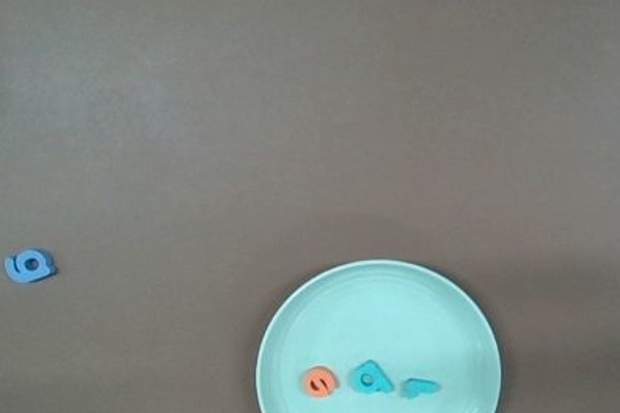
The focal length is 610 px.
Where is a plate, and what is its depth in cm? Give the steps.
Location: (394, 314)
Endpoints: (256, 376), (499, 376)
Size in pixels = 499 - 256 = 243 px
True size: about 19.8 cm
Depth = focal length * true size / size in pixels = 610 * 19.8 / 243 = 49.7 cm
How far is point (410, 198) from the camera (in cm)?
49.2
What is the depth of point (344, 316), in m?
0.50
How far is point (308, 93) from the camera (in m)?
0.47
